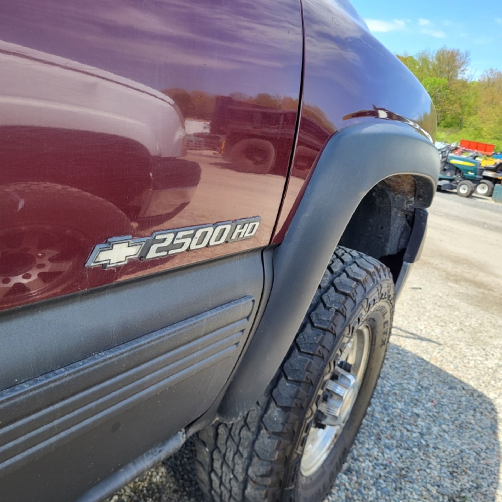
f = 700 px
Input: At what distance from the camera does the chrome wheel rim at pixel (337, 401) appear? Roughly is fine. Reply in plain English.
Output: The estimated depth of the chrome wheel rim at pixel (337, 401) from the camera is 1.7 m.
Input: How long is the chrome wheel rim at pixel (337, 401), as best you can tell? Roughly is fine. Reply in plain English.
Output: The overall length of the chrome wheel rim at pixel (337, 401) works out to 0.4 m.
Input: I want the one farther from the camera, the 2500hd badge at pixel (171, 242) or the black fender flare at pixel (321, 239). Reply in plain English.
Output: For the 2500hd badge at pixel (171, 242) versus the black fender flare at pixel (321, 239), the deeper object is the black fender flare.
